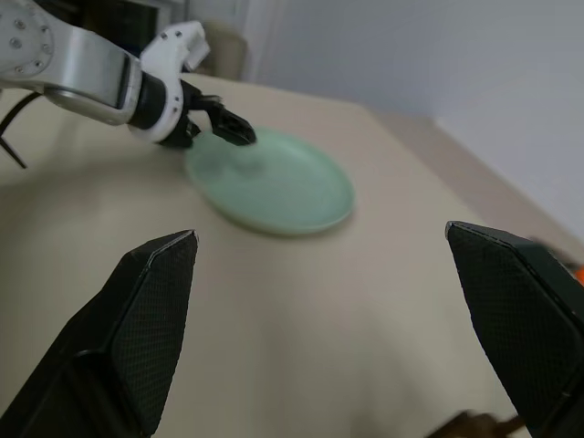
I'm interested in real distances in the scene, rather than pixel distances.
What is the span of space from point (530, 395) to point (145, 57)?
368 mm

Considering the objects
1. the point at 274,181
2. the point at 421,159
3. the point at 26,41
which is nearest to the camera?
the point at 26,41

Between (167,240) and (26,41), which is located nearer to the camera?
(167,240)

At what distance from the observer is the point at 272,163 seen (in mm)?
466

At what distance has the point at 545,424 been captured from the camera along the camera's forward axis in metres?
0.065

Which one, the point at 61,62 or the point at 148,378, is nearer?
the point at 148,378

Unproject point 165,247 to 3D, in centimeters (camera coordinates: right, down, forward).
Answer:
(-2.7, 0.7, 8.1)

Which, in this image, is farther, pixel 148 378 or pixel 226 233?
pixel 226 233

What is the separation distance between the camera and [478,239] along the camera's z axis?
0.085m

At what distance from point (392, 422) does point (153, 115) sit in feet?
1.007

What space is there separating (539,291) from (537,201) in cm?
67.9

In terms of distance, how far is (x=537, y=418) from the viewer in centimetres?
6.7

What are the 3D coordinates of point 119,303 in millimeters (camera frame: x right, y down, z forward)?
(-29, 15, 63)

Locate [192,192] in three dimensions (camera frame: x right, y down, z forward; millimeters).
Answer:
(-97, -26, 366)

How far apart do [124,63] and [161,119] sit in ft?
0.179

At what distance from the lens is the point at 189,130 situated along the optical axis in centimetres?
37.3

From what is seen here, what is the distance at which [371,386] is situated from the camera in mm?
262

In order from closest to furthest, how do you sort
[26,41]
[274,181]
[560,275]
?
[560,275] → [26,41] → [274,181]

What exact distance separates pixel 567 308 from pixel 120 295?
7.7 centimetres

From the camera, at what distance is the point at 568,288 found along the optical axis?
6.4 cm

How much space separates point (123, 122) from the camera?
0.979 feet

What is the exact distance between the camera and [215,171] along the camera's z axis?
1.332 feet
